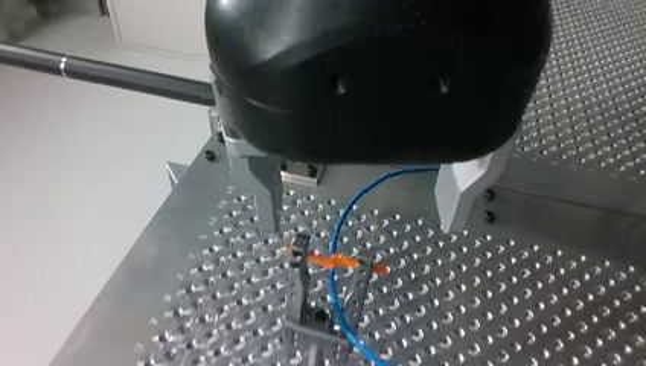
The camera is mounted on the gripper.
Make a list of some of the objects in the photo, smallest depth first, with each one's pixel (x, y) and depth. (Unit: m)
gray metal bracket: [303, 174]; 0.440 m
black pole: [64, 66]; 0.612 m

